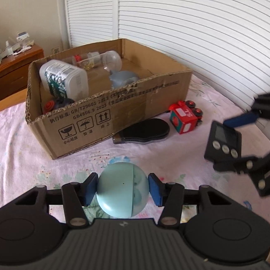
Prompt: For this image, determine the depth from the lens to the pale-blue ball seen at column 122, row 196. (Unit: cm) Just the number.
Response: 12.8

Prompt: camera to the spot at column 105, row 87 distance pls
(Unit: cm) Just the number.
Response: 29.1

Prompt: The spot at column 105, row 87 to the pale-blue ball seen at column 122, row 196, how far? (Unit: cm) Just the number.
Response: 22.6

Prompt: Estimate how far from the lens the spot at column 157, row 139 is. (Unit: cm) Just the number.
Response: 22.5

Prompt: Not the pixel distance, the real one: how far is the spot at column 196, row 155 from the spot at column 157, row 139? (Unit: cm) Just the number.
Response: 6.3

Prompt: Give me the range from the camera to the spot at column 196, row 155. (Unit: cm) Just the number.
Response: 21.5

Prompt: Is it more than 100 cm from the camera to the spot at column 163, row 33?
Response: no

